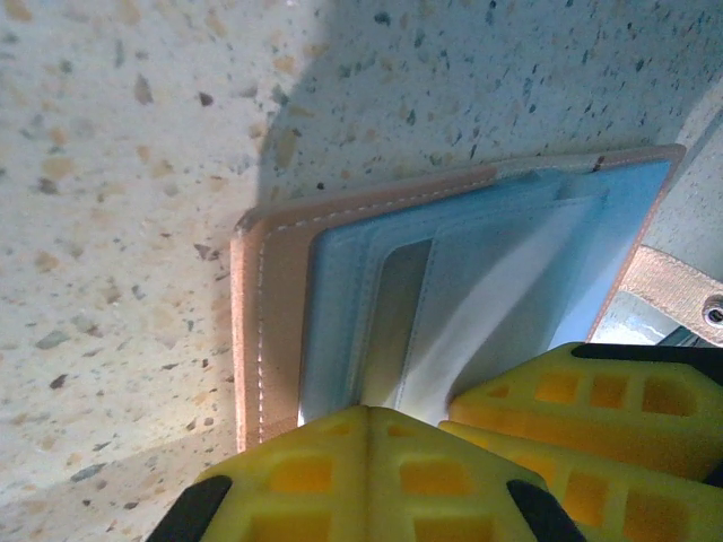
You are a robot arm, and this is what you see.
**From the camera's point of view, which is nearer: the spot at (x=456, y=391) or the spot at (x=603, y=23)?**
the spot at (x=603, y=23)

**Give me the range from the camera to the spot at (x=451, y=277). Measure in inches.**
It's about 3.7 inches away.

**The spot at (x=346, y=248) is how far from the camera (inches)?**
Its depth is about 2.9 inches.

**depth from camera for the spot at (x=279, y=176)
Measure in inches.**
About 2.6 inches from the camera.

**In this photo, does the spot at (x=237, y=352) lie less than 1.9 inches from the point the shot was taken from? (yes/no)**
No

